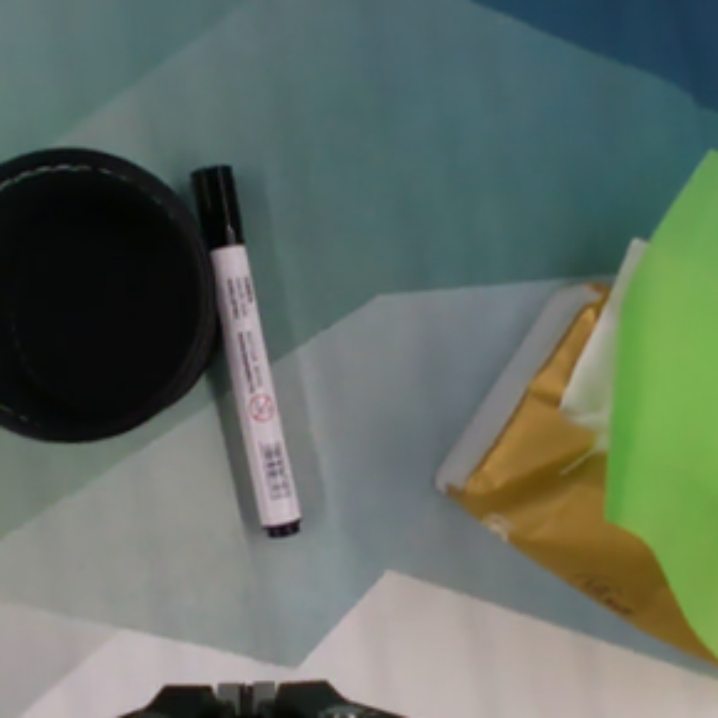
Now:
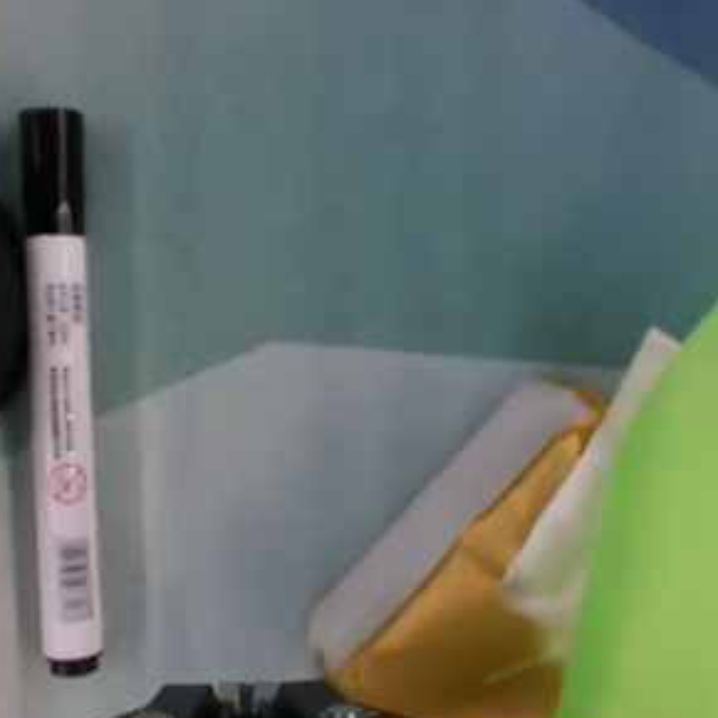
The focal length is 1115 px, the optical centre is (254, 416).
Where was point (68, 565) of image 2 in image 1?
[270, 462]
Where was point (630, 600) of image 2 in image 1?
[640, 398]
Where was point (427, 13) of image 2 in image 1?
[446, 59]
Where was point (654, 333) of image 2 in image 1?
[635, 241]
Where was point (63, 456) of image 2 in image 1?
[255, 390]
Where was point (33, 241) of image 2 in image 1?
[214, 253]
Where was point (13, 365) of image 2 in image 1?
[213, 337]
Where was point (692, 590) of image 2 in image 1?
[680, 388]
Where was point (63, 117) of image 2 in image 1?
[220, 171]
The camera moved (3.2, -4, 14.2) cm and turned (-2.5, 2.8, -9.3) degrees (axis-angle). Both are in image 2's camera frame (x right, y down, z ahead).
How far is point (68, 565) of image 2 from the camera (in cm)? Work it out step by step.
Match in image 1: (270, 462)
Lens distortion: small
Corrected for the turn = (270, 462) rotated by (2.5, -2.8, 9.3) degrees = (212, 411)
Parallax in y = 411 − 565 = -154 px
Pixels from centre = 411 − 416 = -5 px
Depth = (focal length × move down − pixels from centre × move ahead) ÷ parallax = (1115 × (-4) − (-5) × 14.2) ÷ (-154) = (-4460 − (-71)) ÷ (-154) = -4389 ÷ (-154) = 28.5 cm
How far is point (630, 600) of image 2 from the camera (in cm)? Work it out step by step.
Match in image 1: (640, 398)
Lens distortion: small
Corrected for the turn = (640, 398) rotated by (2.5, -2.8, 9.3) degrees = (582, 407)
Parallax in y = 407 − 600 = -193 px
Pixels from centre = 407 − 416 = -9 px
Depth = (focal length × move down − pixels from centre × move ahead) ÷ parallax = (1115 × (-4) − (-9) × 14.2) ÷ (-193) = (-4460 − (-127.8)) ÷ (-193) = -4332.2 ÷ (-193) = 22.4 cm
